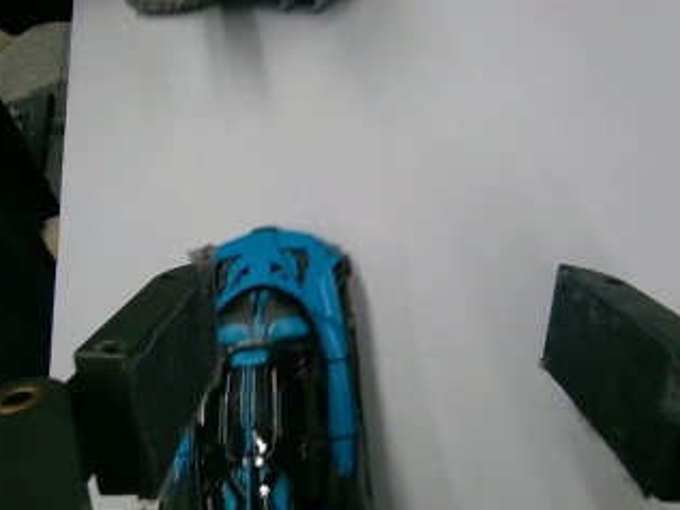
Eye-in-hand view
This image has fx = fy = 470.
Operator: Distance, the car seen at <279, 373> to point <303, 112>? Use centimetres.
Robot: 15 centimetres
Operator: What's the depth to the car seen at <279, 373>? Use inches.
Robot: 6 inches
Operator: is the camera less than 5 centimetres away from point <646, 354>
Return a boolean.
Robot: false
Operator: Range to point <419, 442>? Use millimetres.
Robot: 162 millimetres
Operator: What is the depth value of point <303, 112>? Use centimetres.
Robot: 24 centimetres
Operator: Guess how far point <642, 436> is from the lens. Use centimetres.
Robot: 7 centimetres
